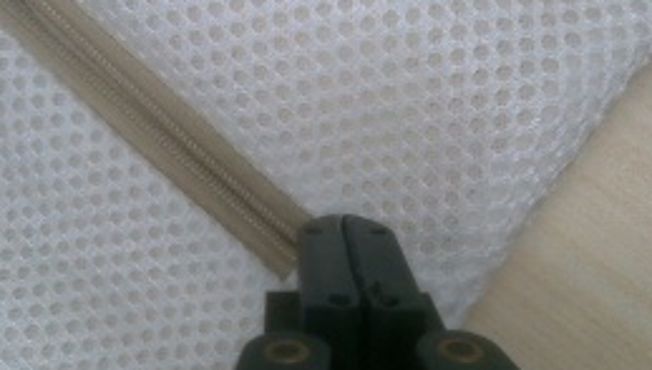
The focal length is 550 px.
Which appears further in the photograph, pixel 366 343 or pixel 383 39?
pixel 383 39

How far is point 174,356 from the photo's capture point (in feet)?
0.310

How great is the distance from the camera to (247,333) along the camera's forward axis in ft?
0.316

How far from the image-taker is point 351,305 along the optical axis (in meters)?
0.068

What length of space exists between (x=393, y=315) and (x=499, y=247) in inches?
1.91

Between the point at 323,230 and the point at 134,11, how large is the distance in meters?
0.069

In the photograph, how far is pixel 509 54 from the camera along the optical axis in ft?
0.307

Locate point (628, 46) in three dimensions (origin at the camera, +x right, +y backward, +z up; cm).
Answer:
(5.1, -9.8, 2.3)

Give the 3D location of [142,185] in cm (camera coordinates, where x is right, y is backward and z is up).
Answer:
(-3.4, -10.1, 0.0)

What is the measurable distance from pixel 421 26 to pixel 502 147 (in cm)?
2.6

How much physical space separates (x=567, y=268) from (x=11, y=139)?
11.1 centimetres

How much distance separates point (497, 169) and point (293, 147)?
3.9cm

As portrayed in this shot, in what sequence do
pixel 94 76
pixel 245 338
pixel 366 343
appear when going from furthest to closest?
pixel 94 76 > pixel 245 338 > pixel 366 343

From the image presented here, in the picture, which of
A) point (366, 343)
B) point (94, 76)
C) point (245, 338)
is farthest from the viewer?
point (94, 76)

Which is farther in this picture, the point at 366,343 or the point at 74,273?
the point at 74,273

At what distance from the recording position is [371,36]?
0.110m

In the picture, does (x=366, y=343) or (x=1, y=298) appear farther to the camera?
(x=1, y=298)

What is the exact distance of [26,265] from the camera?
9.9 centimetres

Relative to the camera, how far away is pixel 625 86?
105mm

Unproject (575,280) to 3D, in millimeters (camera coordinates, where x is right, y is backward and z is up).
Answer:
(48, -107, -19)

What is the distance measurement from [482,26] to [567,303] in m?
0.055

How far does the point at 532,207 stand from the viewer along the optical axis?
10.8 cm

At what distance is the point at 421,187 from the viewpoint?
105mm
